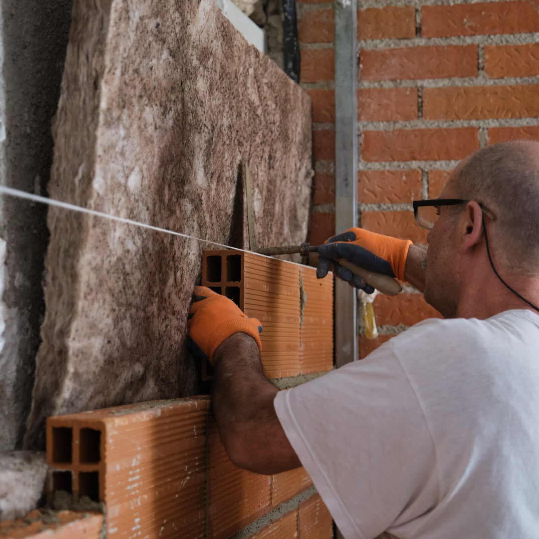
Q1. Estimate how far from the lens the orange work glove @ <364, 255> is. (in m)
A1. 1.7 metres

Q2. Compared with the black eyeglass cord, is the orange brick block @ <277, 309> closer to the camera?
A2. No

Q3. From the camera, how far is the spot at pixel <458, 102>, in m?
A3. 2.1 metres

